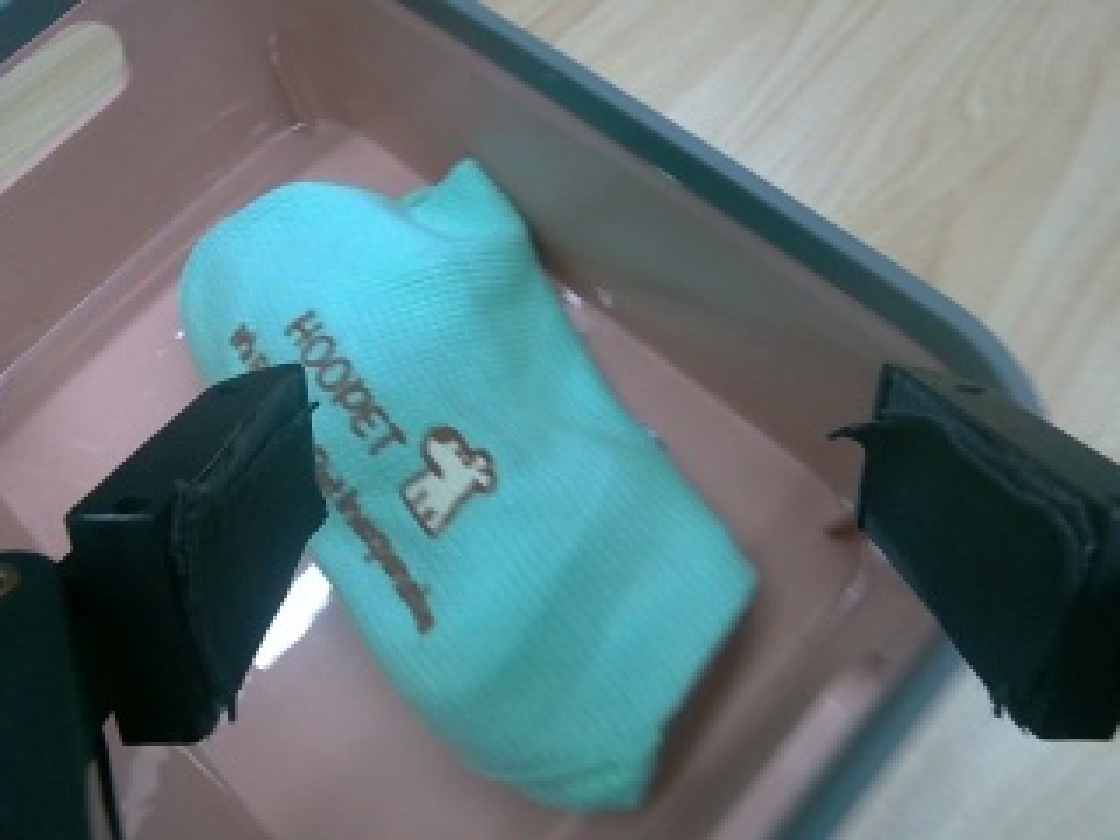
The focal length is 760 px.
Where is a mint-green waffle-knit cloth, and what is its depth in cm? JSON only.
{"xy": [533, 565], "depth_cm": 18.2}
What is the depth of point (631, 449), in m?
0.205
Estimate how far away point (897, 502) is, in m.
0.098
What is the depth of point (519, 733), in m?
0.175
